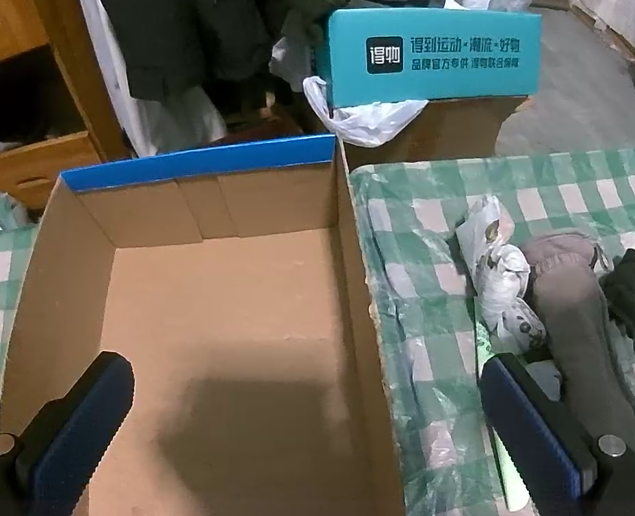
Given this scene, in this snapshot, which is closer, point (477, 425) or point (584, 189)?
point (477, 425)

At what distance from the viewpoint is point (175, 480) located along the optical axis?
10.55 inches

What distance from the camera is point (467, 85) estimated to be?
0.552m

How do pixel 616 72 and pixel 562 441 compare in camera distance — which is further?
pixel 616 72

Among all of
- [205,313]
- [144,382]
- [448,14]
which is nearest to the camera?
[144,382]

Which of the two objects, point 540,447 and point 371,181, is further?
point 371,181

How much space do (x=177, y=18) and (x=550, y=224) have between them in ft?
1.705

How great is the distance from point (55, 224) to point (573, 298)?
39.7 centimetres

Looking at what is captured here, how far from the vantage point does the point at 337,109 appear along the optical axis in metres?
0.547

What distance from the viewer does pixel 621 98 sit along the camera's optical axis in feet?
3.610

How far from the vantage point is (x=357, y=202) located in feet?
1.254

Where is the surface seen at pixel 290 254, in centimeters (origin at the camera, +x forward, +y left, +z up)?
(36.5, 2.3, 0.3)

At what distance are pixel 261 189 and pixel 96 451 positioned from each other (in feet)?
0.859

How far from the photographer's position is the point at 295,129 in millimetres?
749

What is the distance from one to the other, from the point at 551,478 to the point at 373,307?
0.152 meters

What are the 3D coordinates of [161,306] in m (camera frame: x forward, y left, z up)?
(0.344, 0.134, -0.043)

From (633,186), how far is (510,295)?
0.949ft

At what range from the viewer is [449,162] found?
40.3cm

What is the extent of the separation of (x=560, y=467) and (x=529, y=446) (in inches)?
0.52

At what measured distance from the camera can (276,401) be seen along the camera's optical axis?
301 mm

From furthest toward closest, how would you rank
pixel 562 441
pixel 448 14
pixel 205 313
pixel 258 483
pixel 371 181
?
1. pixel 448 14
2. pixel 371 181
3. pixel 205 313
4. pixel 258 483
5. pixel 562 441

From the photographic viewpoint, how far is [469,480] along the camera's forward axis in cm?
25.4

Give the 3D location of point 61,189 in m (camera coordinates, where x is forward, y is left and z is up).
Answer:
(0.283, 0.202, 0.052)
